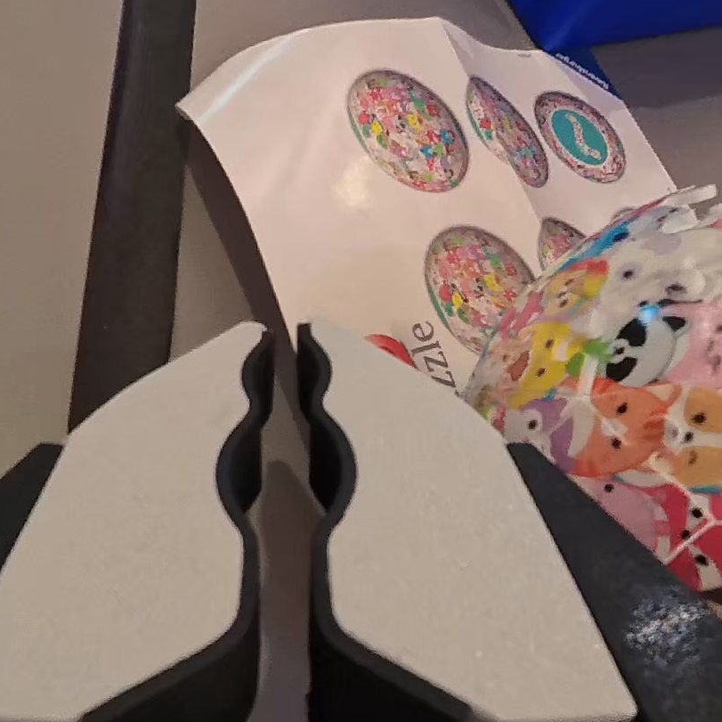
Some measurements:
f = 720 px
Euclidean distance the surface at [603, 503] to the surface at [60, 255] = 148 millimetres.
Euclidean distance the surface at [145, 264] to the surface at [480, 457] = 134 millimetres.
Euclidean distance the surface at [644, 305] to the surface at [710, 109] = 279 millimetres.
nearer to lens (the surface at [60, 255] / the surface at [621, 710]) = The surface at [621, 710].
